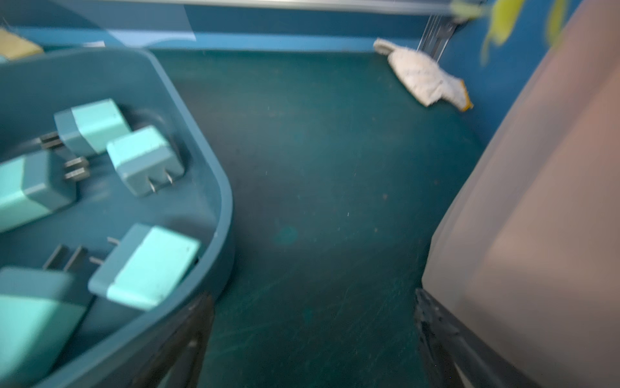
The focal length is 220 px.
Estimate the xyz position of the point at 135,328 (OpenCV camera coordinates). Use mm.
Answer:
(-69, 53, 86)

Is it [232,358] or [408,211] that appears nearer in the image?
[232,358]

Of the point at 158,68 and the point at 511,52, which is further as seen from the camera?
the point at 511,52

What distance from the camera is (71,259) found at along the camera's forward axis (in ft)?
0.49

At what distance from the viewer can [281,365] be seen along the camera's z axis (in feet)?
0.42

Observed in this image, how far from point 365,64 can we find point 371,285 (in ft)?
1.14

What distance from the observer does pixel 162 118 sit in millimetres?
239

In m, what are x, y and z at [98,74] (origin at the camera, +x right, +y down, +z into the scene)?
(-0.202, -0.098, 0.207)

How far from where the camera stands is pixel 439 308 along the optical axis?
86 millimetres

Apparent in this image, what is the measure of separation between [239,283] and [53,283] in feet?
0.33

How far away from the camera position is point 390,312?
0.15 meters

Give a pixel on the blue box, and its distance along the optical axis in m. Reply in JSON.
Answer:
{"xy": [222, 218], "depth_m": 0.116}

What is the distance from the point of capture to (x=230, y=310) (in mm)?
143

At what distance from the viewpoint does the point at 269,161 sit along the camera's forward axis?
22.5cm

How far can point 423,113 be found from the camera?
0.31 metres

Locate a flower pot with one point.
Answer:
(536, 234)

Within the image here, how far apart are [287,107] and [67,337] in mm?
265

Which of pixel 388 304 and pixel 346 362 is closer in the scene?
pixel 346 362

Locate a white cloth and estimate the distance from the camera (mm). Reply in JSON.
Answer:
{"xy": [422, 77], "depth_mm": 336}

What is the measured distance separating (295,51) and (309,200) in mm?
297
